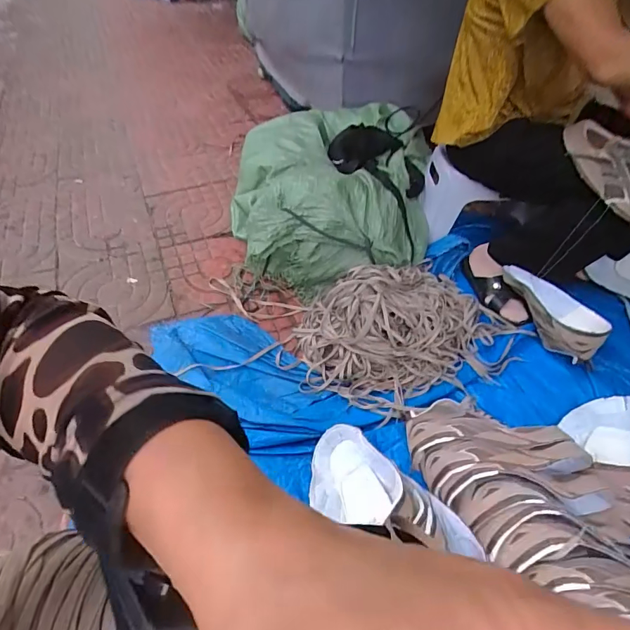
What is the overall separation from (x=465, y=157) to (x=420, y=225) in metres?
0.203

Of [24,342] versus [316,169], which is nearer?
[24,342]

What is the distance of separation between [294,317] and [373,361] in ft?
0.758

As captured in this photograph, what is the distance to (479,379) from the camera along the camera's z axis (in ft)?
2.892

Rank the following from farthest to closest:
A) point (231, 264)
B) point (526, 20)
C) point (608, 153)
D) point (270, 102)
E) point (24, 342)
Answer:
point (270, 102)
point (231, 264)
point (608, 153)
point (526, 20)
point (24, 342)

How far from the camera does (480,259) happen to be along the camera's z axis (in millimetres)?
1045

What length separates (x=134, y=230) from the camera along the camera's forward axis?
1.212 m

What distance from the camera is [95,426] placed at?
6.31 inches

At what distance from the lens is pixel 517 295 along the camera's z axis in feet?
3.182

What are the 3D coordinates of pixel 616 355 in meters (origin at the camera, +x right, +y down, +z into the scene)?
(0.681, 0.091, 0.949)

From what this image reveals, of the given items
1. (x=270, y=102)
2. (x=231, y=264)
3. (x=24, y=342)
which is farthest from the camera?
(x=270, y=102)

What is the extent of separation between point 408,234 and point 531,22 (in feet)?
1.506

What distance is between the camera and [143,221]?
122.0 centimetres

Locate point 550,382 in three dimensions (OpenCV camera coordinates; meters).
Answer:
(0.512, 0.146, 0.914)

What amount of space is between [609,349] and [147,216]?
4.111ft

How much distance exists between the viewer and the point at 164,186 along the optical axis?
139.6cm

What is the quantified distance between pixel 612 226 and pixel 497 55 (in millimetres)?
380

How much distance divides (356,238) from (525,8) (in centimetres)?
48.4

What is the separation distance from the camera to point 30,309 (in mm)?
219

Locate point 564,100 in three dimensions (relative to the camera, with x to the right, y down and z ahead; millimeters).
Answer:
(491, -421, 825)

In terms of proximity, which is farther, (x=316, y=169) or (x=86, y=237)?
(x=86, y=237)

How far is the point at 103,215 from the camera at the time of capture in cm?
123.8
